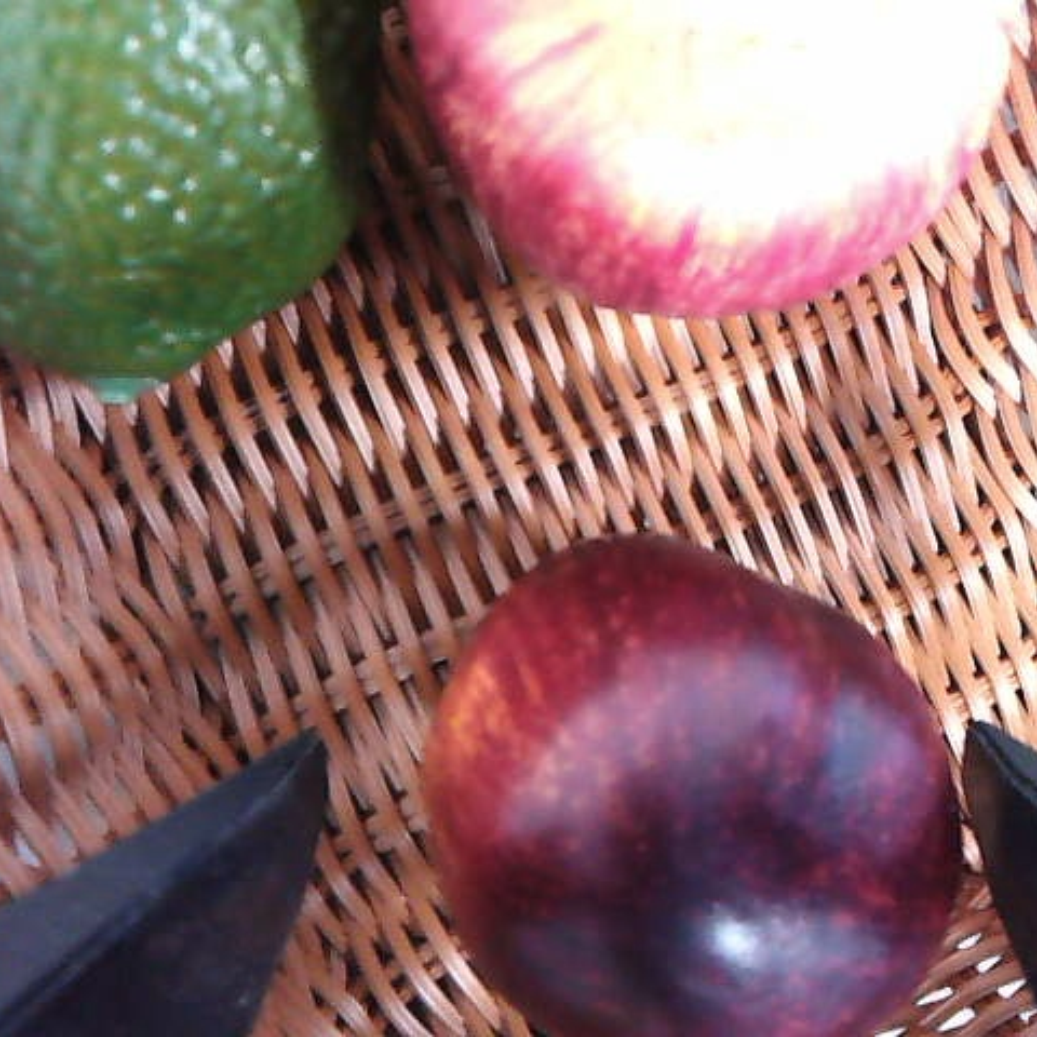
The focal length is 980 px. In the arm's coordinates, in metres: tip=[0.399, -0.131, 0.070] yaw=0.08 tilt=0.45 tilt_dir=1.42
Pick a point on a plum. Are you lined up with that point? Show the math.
Plum: at (688, 798)
Where the gripper would land: (657, 755)
Offset right in the image: about 0.000 m
Offset up in the image: about 0.000 m
Image right, in the arm's axes = (cos(yaw), sin(yaw)) = (cos(0.08), sin(0.08)) = (0.997, 0.080)
Image up, in the arm's axes = (-sin(yaw), cos(yaw)) = (-0.080, 0.997)
Move = offset right * image right + offset up * image up = 0.000 * (0.997, 0.080) + 0.000 * (-0.080, 0.997) = (0.000, 0.000) m
Target = tip + move = (0.399, -0.131) + (0.000, 0.000) = (0.399, -0.131) m
Length of the move = sqrt(0.000^2 + 0.000^2) = 0.000 m
Lined up (within 0.02 m)? 0.000 < 0.02, so yes
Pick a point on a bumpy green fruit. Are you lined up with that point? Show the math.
Bumpy green fruit: at (137, 186)
Where the gripper would land: (657, 755)
Offset right in the image: about -0.056 m
Offset up in the image: about 0.064 m
Image right, in the arm's axes = (cos(yaw), sin(yaw)) = (cos(0.08), sin(0.08)) = (0.997, 0.080)
Image up, in the arm's axes = (-sin(yaw), cos(yaw)) = (-0.080, 0.997)
Move = offset right * image right + offset up * image up = -0.056 * (0.997, 0.080) + 0.064 * (-0.080, 0.997) = (-0.061, 0.059) m
Target = tip + move = (0.399, -0.131) + (-0.061, 0.059) = (0.338, -0.072) m
Length of the move = sqrt((-0.061)^2 + 0.059^2) = 0.085 m
Lined up (within 0.02 m)? 0.085 >= 0.02, so no
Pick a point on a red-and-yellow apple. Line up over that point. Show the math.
Red-and-yellow apple: at (718, 141)
Where the gripper would land: (657, 755)
Offset right in the image: about 0.003 m
Offset up in the image: about 0.064 m
Image right, in the arm's axes = (cos(yaw), sin(yaw)) = (cos(0.08), sin(0.08)) = (0.997, 0.080)
Image up, in the arm's axes = (-sin(yaw), cos(yaw)) = (-0.080, 0.997)
Move = offset right * image right + offset up * image up = 0.003 * (0.997, 0.080) + 0.064 * (-0.080, 0.997) = (-0.002, 0.064) m
Target = tip + move = (0.399, -0.131) + (-0.002, 0.064) = (0.397, -0.067) m
Length of the move = sqrt((-0.002)^2 + 0.064^2) = 0.064 m
Lined up before moving (within 0.02 m)? 0.064 >= 0.02, so no
